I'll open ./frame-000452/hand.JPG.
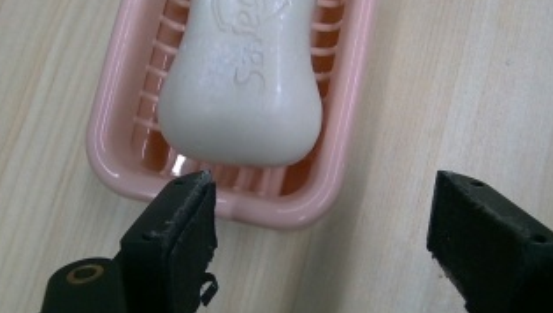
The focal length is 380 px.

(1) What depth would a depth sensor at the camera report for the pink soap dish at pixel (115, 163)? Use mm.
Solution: Estimated at 126mm.
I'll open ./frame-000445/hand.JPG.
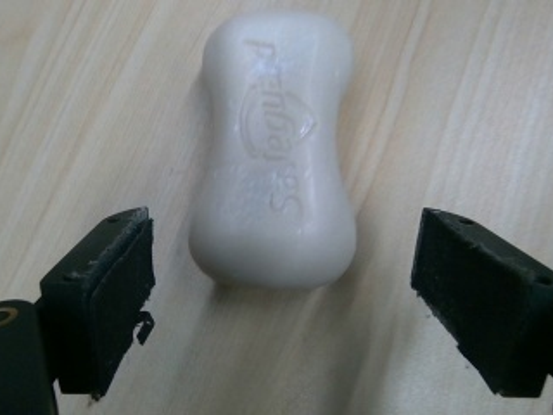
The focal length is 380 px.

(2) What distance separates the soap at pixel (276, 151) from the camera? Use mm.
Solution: Depth: 110mm.
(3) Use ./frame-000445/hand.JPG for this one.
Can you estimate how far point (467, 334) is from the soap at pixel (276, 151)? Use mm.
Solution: I'd say 66mm.
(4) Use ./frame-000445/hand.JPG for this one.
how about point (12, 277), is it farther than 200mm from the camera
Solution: No
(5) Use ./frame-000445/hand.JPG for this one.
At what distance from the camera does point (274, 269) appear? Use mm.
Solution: 107mm or so.
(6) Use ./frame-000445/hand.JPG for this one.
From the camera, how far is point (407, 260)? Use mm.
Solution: Around 134mm.
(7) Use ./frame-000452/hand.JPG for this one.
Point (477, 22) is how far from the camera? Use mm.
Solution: I'd say 157mm.
